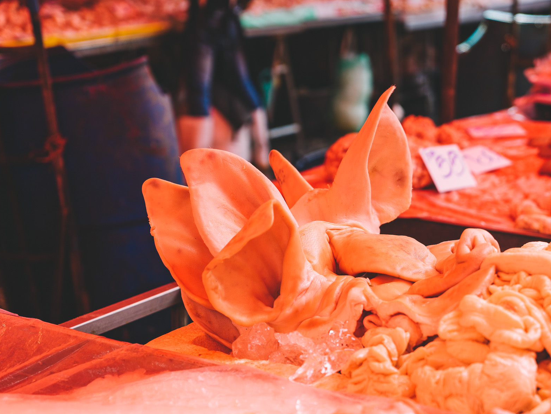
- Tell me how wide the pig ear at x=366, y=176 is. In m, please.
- roughly 0.10 metres
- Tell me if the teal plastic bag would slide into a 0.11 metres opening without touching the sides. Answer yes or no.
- no
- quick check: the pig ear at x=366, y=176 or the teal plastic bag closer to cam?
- the pig ear
